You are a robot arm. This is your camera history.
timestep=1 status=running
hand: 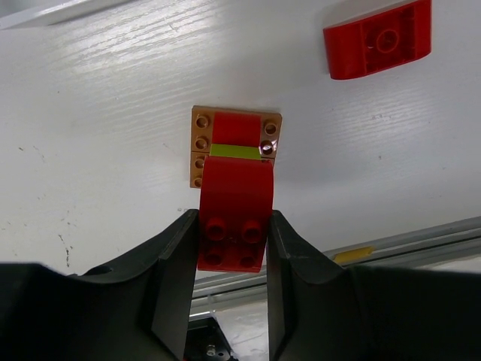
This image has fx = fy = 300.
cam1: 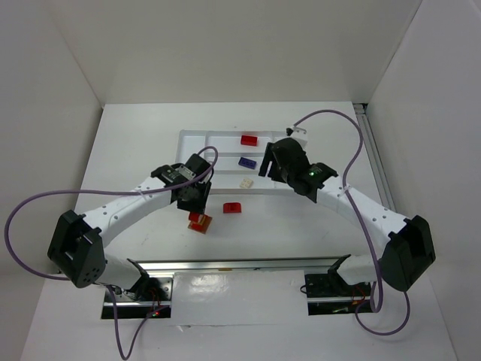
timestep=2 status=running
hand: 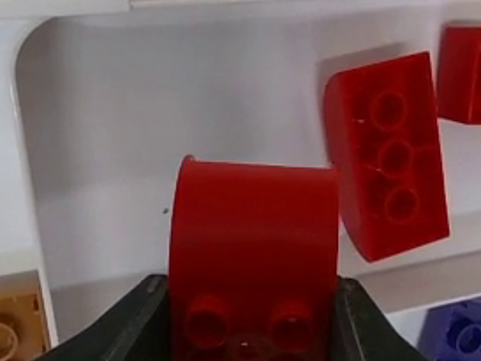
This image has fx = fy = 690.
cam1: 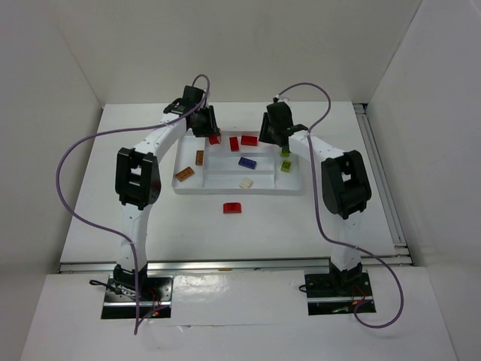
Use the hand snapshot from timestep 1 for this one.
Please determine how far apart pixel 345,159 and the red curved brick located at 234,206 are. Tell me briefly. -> Close to 0.14 meters.
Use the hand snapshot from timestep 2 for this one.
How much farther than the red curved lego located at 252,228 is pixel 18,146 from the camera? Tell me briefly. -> 0.07 meters behind.
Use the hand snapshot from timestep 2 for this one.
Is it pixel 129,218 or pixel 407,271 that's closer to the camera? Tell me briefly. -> Pixel 129,218, it seems.
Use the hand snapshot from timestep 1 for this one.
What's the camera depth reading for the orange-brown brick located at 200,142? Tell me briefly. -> Approximately 0.21 meters.
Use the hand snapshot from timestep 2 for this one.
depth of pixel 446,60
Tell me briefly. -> Approximately 0.24 meters.
